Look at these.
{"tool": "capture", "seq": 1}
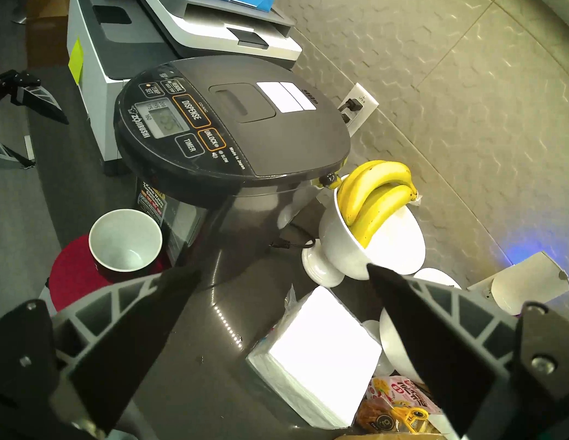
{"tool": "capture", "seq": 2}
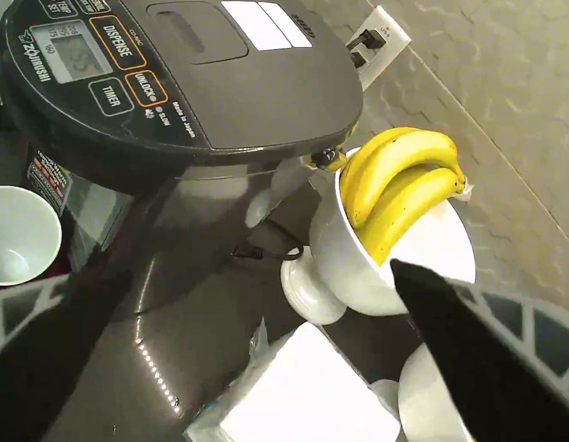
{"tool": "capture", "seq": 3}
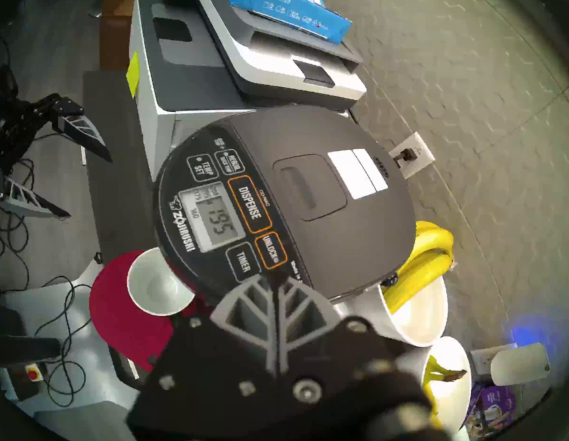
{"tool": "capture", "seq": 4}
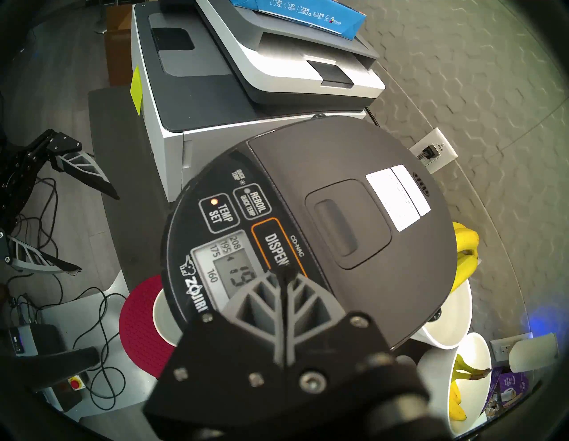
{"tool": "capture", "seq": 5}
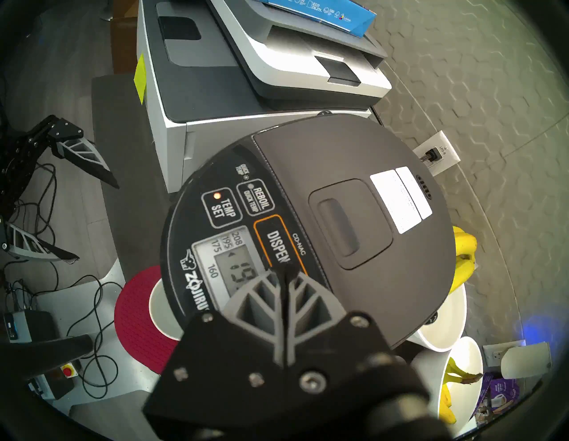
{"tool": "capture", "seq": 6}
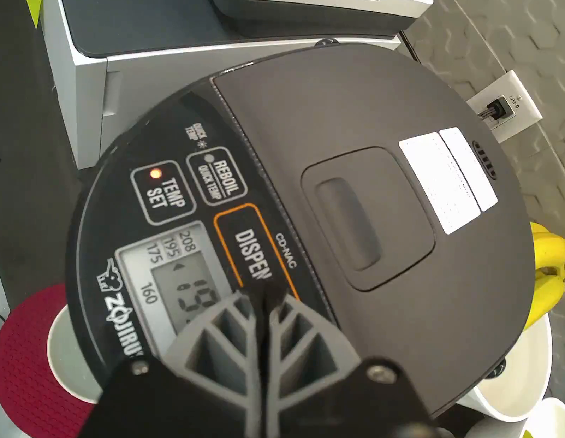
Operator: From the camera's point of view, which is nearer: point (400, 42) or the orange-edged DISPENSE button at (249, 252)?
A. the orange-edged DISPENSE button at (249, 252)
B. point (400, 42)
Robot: A. the orange-edged DISPENSE button at (249, 252)
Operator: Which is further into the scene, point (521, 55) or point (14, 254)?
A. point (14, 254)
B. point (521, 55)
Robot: B. point (521, 55)
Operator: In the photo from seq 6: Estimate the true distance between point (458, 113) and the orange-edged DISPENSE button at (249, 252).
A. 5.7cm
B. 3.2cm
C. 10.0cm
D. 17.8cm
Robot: D. 17.8cm
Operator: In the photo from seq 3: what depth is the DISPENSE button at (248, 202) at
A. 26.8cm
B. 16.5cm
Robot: B. 16.5cm
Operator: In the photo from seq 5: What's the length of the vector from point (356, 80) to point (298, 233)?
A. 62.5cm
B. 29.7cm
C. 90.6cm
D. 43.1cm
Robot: B. 29.7cm
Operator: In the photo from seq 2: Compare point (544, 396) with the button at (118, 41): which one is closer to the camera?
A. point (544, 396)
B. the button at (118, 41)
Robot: A. point (544, 396)
